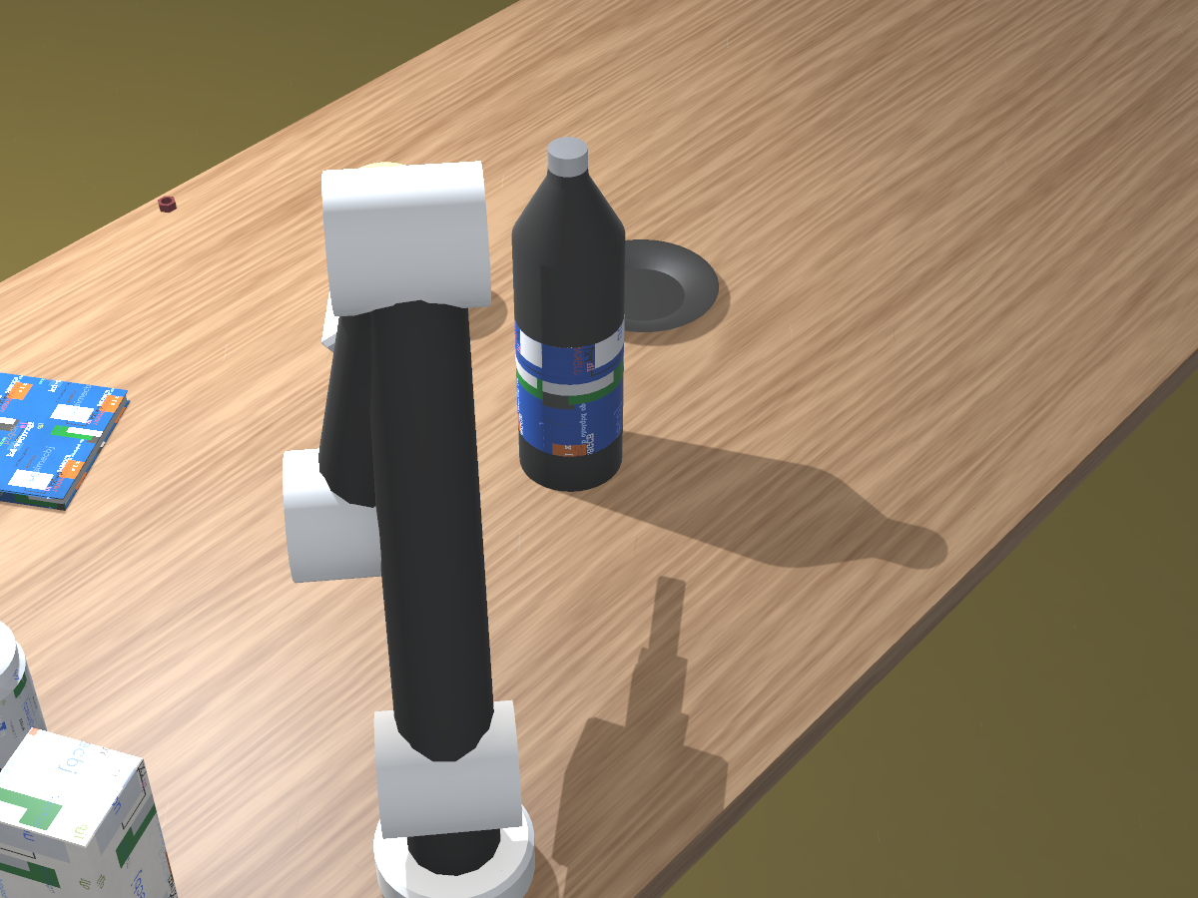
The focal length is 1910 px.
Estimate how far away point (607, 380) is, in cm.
152.9
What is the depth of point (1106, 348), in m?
1.737
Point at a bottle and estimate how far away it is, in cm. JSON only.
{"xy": [569, 326], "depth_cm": 147.6}
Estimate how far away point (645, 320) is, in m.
1.759
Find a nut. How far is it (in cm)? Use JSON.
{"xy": [167, 204], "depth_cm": 188.8}
